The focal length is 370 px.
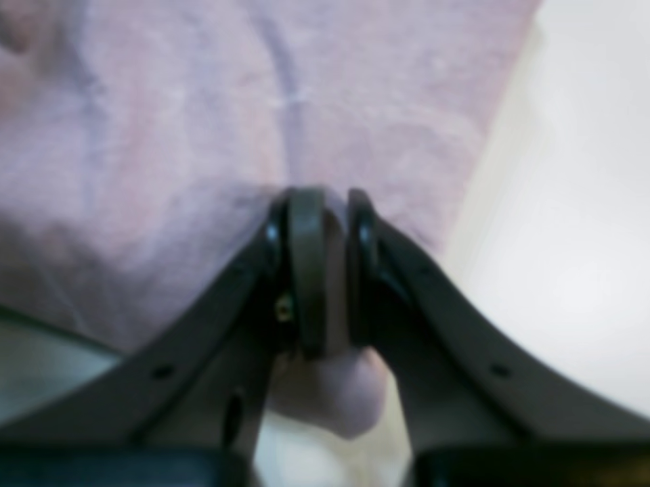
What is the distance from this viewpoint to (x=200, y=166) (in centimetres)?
13.1

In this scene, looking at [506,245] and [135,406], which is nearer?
[135,406]

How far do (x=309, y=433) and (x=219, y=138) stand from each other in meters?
0.118

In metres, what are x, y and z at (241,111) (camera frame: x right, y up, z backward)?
(-0.030, 0.047, -0.133)

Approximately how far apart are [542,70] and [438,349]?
151 mm

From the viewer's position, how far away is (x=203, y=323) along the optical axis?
0.228ft

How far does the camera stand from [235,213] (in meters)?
0.130

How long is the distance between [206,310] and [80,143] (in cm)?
9.6

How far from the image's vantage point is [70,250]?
0.407 feet

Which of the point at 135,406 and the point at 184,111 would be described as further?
the point at 184,111

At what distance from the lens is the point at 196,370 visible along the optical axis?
0.058 metres

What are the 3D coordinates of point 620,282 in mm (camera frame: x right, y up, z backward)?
(127, -17, -155)

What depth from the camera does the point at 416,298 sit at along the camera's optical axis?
74 millimetres

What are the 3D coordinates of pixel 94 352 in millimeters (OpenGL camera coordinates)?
(-83, -39, -135)

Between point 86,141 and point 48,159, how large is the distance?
13 millimetres

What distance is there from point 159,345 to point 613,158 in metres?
0.187

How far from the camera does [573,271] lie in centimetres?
15.5

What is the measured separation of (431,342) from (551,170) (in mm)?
128

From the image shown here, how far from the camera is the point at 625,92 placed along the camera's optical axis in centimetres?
15.8

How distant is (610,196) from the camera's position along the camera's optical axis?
15.6cm
